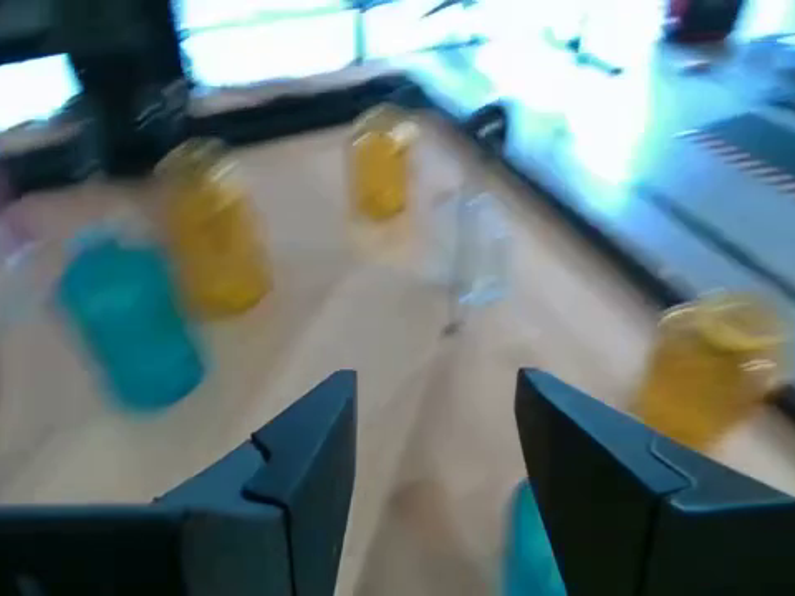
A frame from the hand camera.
<question>I need to know whether the yellow vase @ (216, 242) is less than 20 cm from the hand's fingertips.
(A) No (B) Yes</question>
<answer>A</answer>
